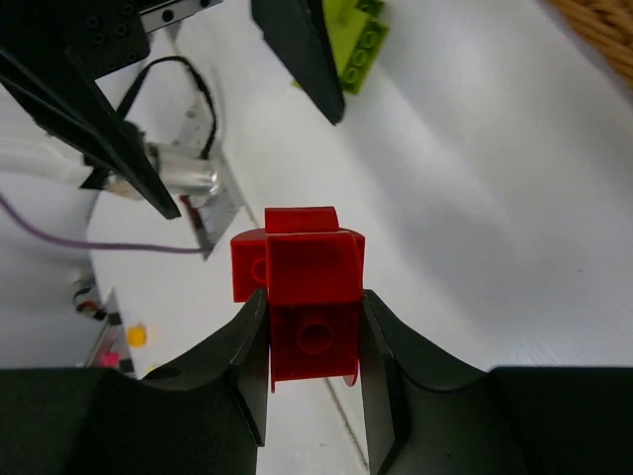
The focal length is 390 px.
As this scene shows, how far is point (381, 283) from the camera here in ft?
1.14

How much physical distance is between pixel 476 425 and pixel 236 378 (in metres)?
0.05

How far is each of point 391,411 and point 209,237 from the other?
1.649ft

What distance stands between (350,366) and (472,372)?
0.234 feet

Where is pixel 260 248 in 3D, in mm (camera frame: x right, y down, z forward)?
(-27, 3, 170)

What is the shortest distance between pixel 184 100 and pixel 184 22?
0.13 m

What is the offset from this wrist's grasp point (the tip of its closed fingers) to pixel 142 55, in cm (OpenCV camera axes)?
(-8.1, -10.8, 3.0)

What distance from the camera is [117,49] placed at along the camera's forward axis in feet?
0.56

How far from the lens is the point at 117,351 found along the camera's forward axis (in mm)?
857

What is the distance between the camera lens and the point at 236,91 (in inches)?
19.76

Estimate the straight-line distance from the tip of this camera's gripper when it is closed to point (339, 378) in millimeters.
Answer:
262

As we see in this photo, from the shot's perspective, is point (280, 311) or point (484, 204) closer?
point (280, 311)

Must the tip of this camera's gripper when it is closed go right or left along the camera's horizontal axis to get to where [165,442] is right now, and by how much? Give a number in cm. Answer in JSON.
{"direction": "left", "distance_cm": 1.8}

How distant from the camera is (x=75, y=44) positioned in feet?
0.52

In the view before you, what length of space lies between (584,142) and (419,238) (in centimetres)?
12.9

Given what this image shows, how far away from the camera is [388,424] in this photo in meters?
0.08

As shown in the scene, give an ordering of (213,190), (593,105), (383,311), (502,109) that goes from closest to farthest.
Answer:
1. (383,311)
2. (593,105)
3. (502,109)
4. (213,190)

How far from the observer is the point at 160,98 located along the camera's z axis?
2.133 feet

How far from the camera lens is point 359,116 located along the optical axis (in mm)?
359

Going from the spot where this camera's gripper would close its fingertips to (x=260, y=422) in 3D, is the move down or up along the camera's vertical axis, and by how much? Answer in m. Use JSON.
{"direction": "down", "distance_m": 0.028}

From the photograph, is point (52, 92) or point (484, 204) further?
point (484, 204)

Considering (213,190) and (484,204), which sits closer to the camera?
(484,204)

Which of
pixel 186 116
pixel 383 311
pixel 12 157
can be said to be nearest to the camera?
pixel 383 311

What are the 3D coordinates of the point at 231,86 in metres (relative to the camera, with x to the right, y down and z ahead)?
(-0.121, -0.205, 0.509)

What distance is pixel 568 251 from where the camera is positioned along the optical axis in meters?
0.24

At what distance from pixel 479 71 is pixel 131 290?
75.1 centimetres

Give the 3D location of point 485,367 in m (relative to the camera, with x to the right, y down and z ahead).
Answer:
(0.117, 0.091, 0.281)
